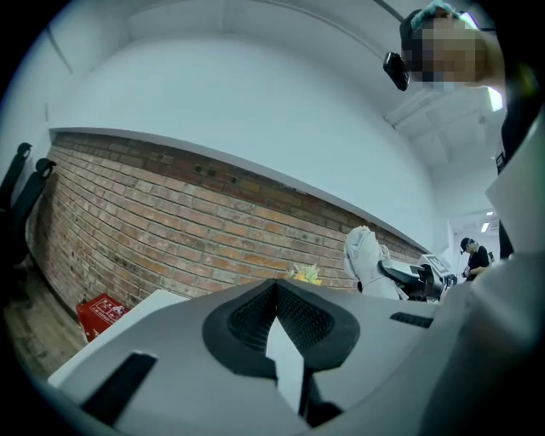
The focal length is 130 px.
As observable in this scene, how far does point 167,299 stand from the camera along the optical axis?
407 mm

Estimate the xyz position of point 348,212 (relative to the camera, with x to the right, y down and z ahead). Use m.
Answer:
(0.513, -0.036, 0.799)

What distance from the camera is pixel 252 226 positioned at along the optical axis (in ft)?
2.017

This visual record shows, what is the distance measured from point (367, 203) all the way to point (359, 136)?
0.507 meters

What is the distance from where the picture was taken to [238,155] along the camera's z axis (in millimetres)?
488

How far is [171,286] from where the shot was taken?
46.9 cm

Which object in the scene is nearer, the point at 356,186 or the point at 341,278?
the point at 356,186

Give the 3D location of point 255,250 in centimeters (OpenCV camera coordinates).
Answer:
(-8.6, 16.0, 60.4)

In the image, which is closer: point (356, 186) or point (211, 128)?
point (211, 128)

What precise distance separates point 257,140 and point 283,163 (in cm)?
15.8

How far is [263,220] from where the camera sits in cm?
63.2

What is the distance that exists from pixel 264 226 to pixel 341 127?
81.3 cm

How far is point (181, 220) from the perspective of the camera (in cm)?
52.3

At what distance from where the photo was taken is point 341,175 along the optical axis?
632 mm

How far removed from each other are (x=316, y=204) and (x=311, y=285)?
2.245 ft

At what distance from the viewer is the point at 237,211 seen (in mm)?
603

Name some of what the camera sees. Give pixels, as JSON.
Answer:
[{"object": "umbrella", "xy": [365, 261]}]

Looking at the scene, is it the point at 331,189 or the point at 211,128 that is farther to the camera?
the point at 331,189
